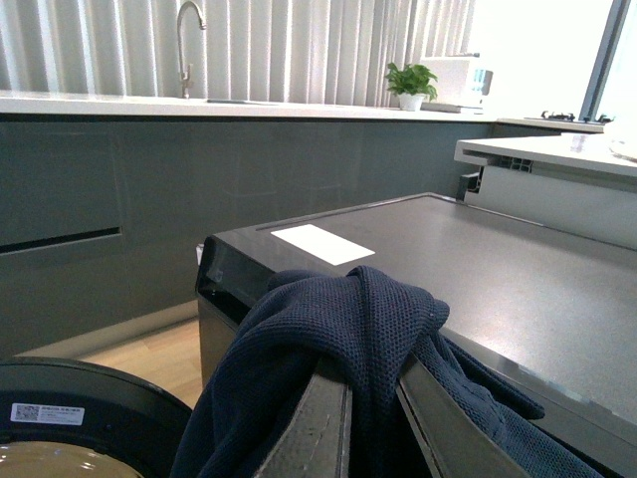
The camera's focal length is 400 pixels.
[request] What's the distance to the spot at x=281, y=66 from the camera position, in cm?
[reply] 243.9 centimetres.
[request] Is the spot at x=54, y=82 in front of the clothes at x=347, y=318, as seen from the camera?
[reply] Nope.
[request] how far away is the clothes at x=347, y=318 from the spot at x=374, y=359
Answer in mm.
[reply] 12 millimetres.
